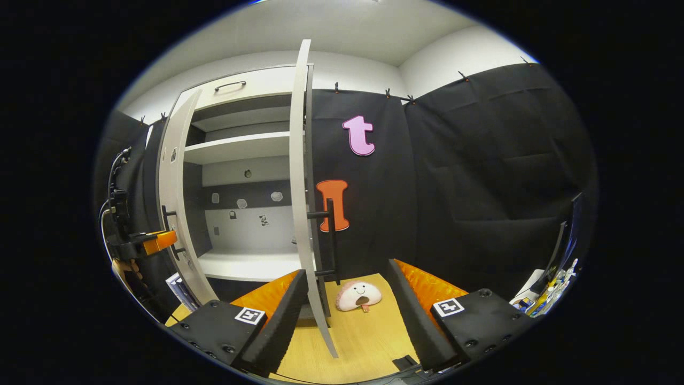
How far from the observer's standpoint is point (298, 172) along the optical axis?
76 millimetres

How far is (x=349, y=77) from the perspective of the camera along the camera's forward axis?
0.628 meters

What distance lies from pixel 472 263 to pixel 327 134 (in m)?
0.508

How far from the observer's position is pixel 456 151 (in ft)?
1.124

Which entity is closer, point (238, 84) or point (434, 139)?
point (238, 84)

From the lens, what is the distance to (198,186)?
0.227 m

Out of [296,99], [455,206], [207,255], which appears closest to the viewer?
[296,99]

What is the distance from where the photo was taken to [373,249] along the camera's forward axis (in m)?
0.438

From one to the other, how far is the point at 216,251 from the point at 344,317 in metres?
0.278

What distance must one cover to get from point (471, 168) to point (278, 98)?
41.1 cm

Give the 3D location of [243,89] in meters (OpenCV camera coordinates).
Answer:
(-0.134, -0.163, 0.157)

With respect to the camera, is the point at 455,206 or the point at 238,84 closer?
the point at 238,84

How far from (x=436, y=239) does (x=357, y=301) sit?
0.277m

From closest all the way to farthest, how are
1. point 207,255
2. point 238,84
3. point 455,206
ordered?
point 238,84, point 207,255, point 455,206

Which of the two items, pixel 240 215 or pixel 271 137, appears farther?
pixel 240 215

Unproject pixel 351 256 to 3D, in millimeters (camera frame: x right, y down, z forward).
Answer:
(22, 179, 427)

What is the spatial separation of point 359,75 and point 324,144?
61.5 centimetres

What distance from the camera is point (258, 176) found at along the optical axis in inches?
10.80

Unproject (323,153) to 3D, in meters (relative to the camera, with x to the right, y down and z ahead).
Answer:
(-0.047, -0.117, 0.397)

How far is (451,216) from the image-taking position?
0.362 meters

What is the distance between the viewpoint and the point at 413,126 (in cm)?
45.7

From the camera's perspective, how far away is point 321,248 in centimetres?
40.3

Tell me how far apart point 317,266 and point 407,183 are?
0.368m
